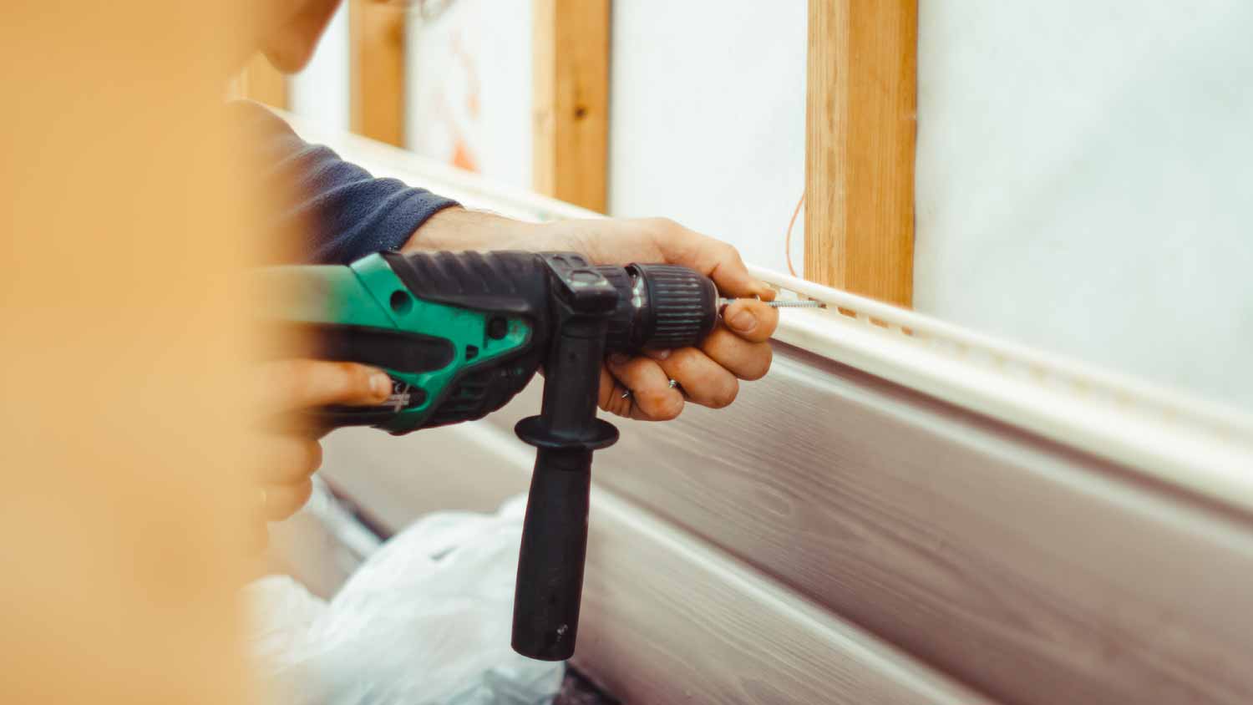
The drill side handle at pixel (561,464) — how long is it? 17.4 centimetres
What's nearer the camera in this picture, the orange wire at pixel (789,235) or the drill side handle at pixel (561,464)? the drill side handle
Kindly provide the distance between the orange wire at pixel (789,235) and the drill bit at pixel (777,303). 25.9 centimetres
